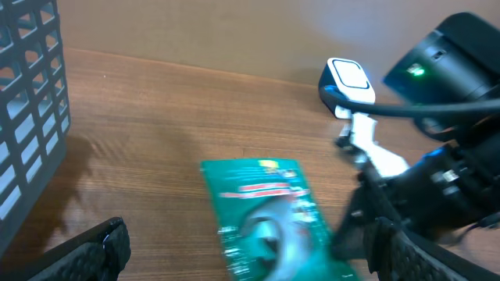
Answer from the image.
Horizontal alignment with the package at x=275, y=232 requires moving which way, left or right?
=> Right
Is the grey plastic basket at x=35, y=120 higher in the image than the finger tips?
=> Yes
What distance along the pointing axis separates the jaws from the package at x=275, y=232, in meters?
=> 0.122 m
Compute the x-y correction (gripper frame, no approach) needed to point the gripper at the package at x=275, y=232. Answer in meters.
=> Right 0.026 m, then down 0.128 m
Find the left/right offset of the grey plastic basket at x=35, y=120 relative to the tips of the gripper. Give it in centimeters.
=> Left 19.7 cm
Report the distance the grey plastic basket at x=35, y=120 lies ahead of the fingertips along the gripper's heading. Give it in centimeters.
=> 14.3 cm
